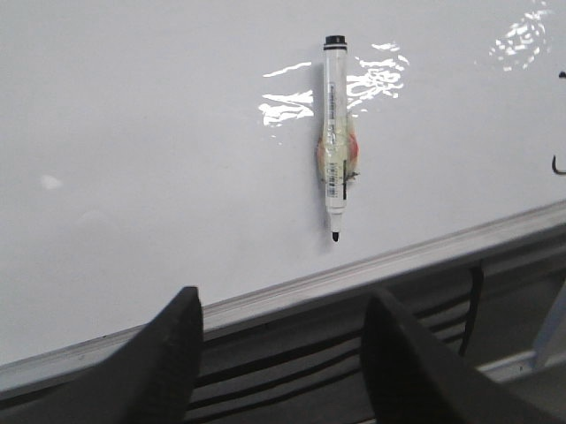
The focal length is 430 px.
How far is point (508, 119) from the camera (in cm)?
32.4
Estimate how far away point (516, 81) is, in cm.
31.9
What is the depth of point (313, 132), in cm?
31.0
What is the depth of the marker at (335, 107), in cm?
28.7
